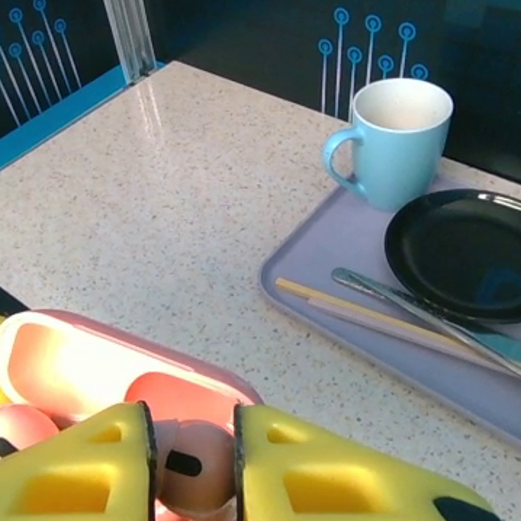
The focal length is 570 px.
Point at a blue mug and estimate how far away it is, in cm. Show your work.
Position in the image: (399, 115)
Endpoints: (360, 193), (427, 83)
Size in the image = sqrt((427 - 360)**2 + (193 - 83)**2) = 129 px
Physical size ~ 11.5 cm
Depth = focal length * physical size / size in the image = 570 * 11.5 / 129 = 50.8 cm
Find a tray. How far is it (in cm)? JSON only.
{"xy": [346, 231], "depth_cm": 53.6}
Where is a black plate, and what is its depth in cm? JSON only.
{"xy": [478, 253], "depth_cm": 48.2}
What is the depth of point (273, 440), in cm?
7.9
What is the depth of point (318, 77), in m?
0.662
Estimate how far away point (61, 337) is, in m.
0.115
